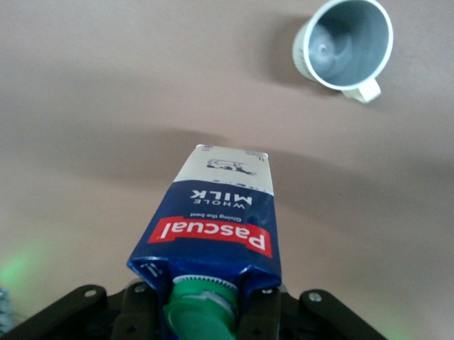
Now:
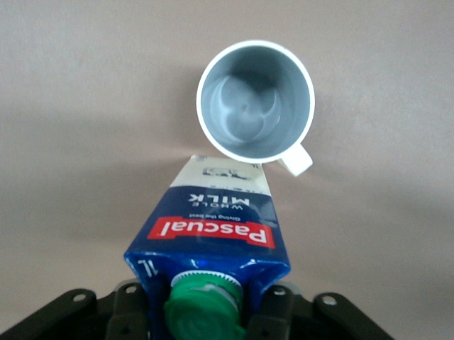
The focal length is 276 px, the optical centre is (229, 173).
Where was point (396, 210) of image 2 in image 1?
[434, 140]
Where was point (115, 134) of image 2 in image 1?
[216, 69]
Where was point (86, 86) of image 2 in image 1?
[197, 28]
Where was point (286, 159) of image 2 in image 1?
[362, 87]
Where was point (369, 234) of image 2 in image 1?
[409, 159]
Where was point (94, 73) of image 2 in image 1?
[204, 18]
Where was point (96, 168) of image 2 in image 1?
[200, 97]
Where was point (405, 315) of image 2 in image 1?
[428, 225]
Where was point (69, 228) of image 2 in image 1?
[175, 143]
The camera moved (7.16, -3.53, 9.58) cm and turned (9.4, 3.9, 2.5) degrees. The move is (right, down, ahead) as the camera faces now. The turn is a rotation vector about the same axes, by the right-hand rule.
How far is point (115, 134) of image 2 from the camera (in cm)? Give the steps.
In image 1: (216, 69)
Lens distortion: small
Corrected for the turn = (216, 69) rotated by (-9.4, -3.9, -2.5) degrees = (195, 119)
Parallax in x = 195 - 115 = 80 px
Pixels from centre = 195 - 229 = -34 px
Depth = (focal length · move right - pixels from centre · move ahead) / parallax = (276 · 7.16 - (-34) · 9.58) / 80 = (1976.16 - (-325.72)) / 80 = 2301.88 / 80 = 28.8 cm
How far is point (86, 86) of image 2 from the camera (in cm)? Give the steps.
In image 1: (197, 28)
Lens distortion: small
Corrected for the turn = (197, 28) rotated by (-9.4, -3.9, -2.5) degrees = (176, 82)
Parallax in x = 176 - 86 = 90 px
Pixels from centre = 176 - 229 = -53 px
Depth = (focal length · move right - pixels from centre · move ahead) / parallax = (276 · 7.16 - (-53) · 9.58) / 90 = (1976.16 - (-507.74)) / 90 = 2483.9 / 90 = 27.6 cm
